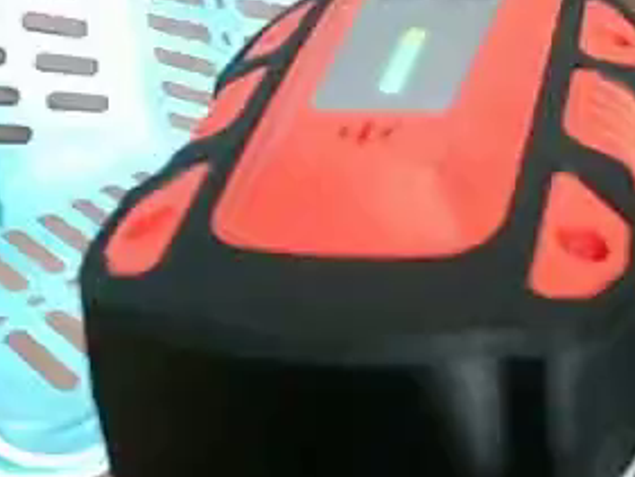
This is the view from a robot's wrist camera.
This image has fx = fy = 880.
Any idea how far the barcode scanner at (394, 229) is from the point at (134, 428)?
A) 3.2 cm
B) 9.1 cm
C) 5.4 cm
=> A
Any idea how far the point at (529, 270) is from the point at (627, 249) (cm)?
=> 1.1 cm.
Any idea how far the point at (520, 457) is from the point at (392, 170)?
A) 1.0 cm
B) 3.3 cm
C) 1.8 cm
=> B
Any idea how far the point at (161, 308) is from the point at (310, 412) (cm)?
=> 1.7 cm.
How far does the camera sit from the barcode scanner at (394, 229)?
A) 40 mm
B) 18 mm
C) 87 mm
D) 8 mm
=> C
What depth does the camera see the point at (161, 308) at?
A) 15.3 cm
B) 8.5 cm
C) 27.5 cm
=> B
